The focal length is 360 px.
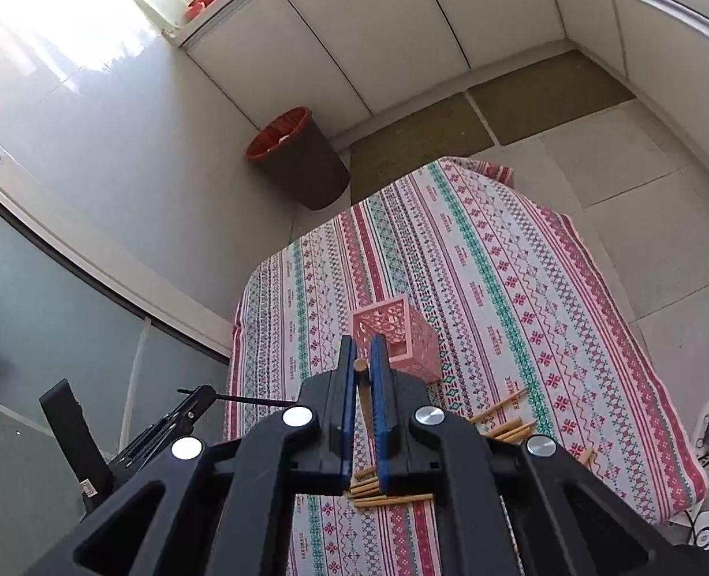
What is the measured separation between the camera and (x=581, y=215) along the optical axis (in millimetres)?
674

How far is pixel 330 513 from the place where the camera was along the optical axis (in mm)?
402

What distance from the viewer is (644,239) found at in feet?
1.833

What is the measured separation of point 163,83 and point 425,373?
105.6 cm

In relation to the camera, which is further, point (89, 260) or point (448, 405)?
point (89, 260)

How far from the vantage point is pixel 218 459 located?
0.231 ft

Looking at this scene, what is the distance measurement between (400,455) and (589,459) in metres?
0.339

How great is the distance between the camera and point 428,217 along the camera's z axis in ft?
1.850

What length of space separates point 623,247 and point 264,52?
3.889 ft

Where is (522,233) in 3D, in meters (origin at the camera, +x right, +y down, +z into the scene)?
(0.236, -0.074, 0.455)

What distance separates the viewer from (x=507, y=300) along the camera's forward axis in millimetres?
423

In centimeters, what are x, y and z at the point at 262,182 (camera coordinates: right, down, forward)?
(-32.5, -36.7, 118.1)

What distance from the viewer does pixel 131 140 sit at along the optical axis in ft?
2.288

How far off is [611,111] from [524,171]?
36.3 cm

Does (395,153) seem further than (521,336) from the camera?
Yes

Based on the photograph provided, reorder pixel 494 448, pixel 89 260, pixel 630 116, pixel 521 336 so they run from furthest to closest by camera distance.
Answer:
1. pixel 630 116
2. pixel 89 260
3. pixel 521 336
4. pixel 494 448

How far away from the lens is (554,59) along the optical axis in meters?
0.949

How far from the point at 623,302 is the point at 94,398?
0.927 meters

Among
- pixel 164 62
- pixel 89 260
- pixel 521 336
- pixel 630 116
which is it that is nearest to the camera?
pixel 521 336

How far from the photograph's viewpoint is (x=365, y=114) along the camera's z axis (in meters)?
1.205

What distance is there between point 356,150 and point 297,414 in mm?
1338

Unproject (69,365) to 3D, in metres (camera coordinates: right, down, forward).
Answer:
(-0.423, 0.125, 0.395)

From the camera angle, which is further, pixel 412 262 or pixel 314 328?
pixel 314 328
